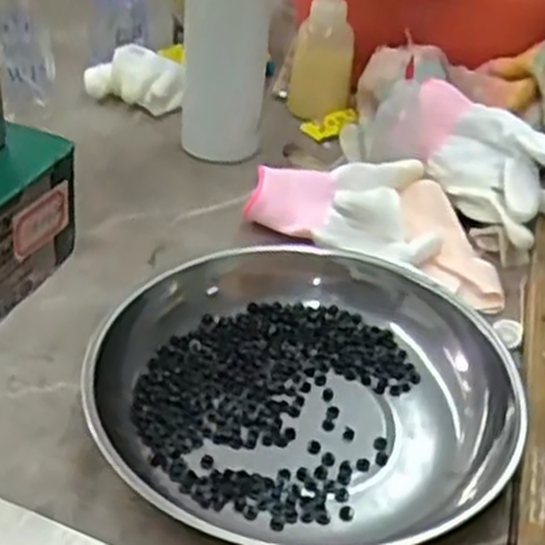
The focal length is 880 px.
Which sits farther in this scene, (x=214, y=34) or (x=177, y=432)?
(x=214, y=34)

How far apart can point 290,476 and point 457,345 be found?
111 mm

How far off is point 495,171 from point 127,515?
356 mm

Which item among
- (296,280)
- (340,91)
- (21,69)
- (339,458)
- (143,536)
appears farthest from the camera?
(340,91)

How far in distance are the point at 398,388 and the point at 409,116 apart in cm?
24.1

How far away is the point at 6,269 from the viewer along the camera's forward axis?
221mm

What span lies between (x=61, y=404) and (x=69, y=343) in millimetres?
51

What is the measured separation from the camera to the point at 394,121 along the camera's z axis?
2.206ft

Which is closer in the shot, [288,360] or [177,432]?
[177,432]

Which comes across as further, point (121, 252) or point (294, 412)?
point (121, 252)

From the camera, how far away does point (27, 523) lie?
0.363 meters

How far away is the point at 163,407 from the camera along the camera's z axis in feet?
1.582

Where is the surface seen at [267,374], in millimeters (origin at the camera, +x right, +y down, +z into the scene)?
(-3, 60, 512)

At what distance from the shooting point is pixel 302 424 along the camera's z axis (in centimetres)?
48.3

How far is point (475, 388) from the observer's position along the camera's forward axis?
0.438 meters

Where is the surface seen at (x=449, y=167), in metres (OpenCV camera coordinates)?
(0.127, -0.075, 0.645)

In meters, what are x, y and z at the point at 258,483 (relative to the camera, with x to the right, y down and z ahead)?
(-0.007, 0.108, 0.446)

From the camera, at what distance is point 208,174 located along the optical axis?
69.2 cm

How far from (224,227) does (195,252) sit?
0.112 feet

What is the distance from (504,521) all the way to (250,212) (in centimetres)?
29.1

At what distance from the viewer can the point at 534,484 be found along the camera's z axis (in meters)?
0.435

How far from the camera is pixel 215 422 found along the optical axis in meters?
0.479

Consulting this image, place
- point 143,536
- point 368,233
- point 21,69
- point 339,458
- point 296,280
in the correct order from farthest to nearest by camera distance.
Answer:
point 21,69
point 368,233
point 296,280
point 339,458
point 143,536
